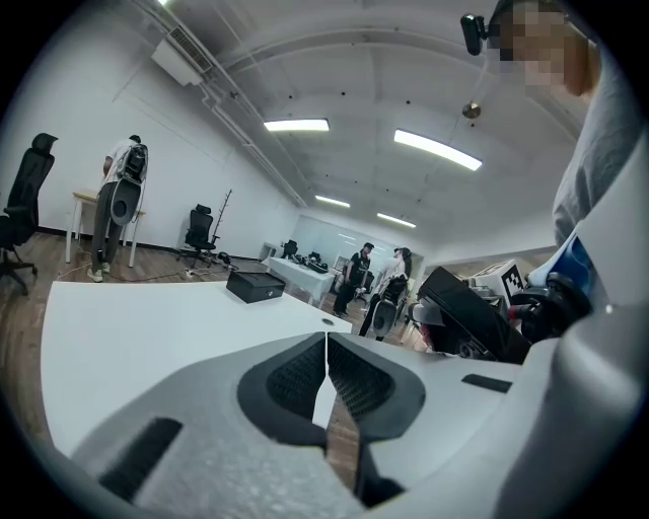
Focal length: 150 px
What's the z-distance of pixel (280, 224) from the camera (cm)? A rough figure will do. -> 501 centimetres from the camera.
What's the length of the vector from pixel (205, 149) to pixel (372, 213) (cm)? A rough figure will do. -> I'd say 469 centimetres.
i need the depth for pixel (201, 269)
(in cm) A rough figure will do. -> Depth: 232 centimetres.
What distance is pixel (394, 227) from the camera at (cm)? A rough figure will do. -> Roughly 460 centimetres from the viewpoint.
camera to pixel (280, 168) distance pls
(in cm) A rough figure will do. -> The depth is 360 centimetres.
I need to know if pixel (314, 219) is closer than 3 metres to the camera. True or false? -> false
